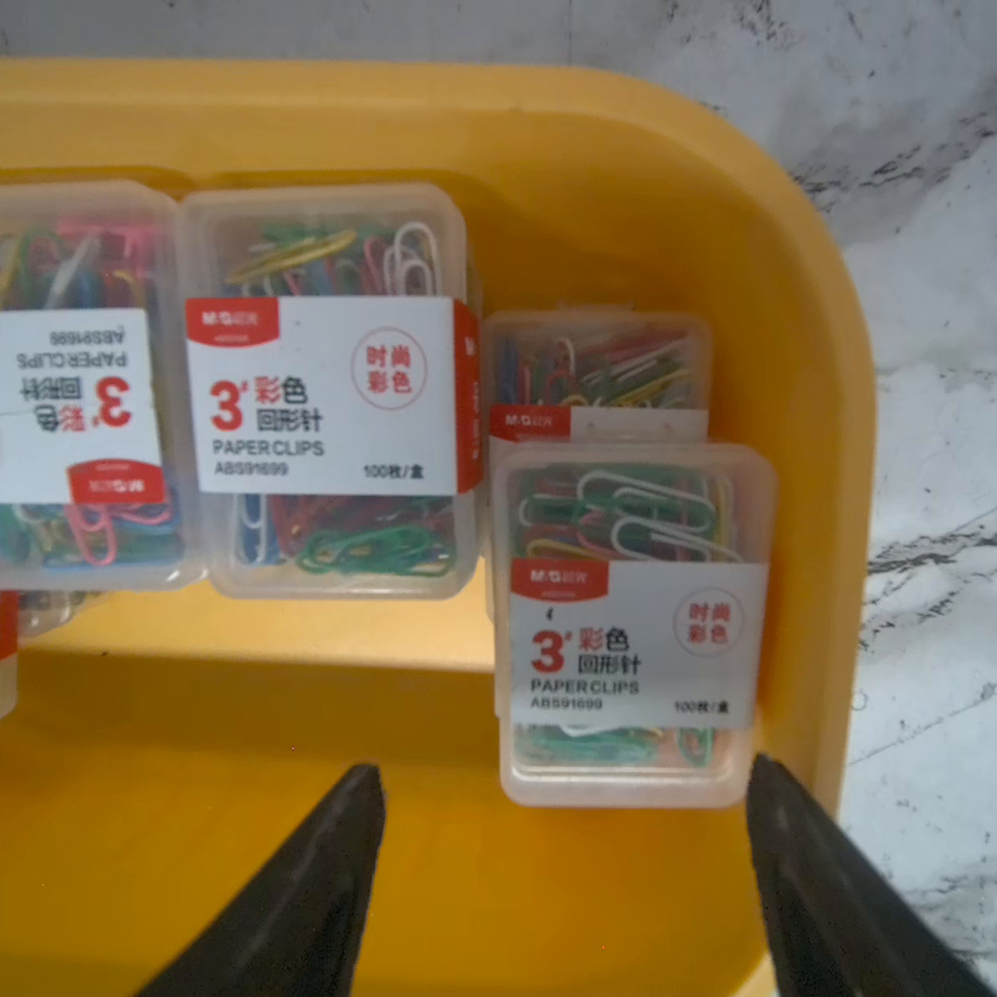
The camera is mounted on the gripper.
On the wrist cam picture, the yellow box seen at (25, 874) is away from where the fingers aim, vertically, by 2.1 inches down.
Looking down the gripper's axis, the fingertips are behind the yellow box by 0.7 inches.
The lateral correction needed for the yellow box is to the left.
